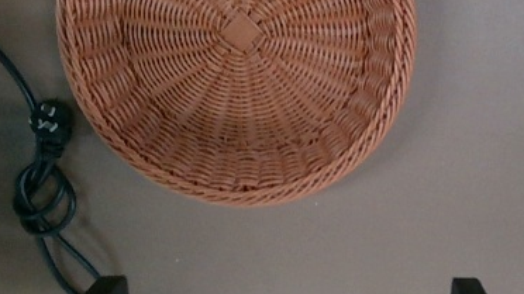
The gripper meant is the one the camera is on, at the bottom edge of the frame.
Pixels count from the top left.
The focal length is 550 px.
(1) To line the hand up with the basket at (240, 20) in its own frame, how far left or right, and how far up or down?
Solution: Left by 2.7 inches, then up by 3.1 inches.
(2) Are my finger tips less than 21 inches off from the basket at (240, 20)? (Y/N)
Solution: Y.
